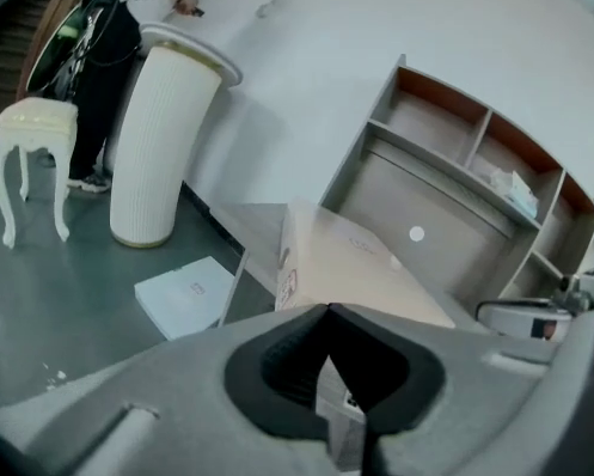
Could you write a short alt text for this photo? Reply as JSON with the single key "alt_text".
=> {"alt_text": "Tilted wide-angle view of a room with a grey shelf unit, pale boxes, a white ribbed column and a small white stool, with a dark gripper in front."}
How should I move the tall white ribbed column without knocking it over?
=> Hold it upright with both hands around its body and move it slowly so it doesn't tip.
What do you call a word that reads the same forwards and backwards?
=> A palindrome
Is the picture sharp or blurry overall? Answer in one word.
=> Blurry
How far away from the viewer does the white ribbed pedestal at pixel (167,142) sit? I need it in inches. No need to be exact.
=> about 22 in
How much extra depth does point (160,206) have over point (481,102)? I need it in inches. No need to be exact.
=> about 17 in
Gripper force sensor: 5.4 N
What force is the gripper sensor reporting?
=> The gripper force sensor is reporting 5.4 N.
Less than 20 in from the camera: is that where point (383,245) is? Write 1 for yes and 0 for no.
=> 1
